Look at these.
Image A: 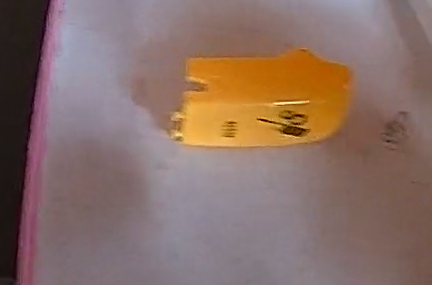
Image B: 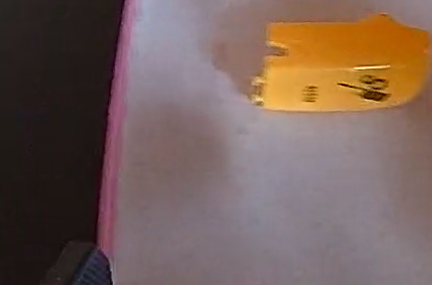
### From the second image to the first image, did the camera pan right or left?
right

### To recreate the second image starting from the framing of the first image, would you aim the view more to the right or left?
left

